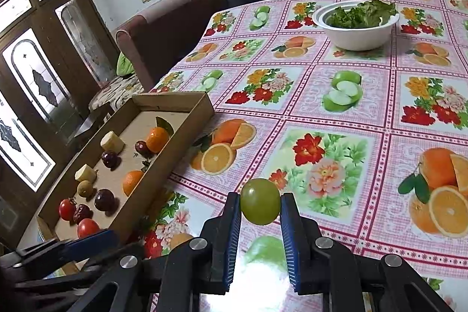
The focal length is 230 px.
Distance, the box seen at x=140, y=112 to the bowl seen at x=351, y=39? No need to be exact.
0.40 meters
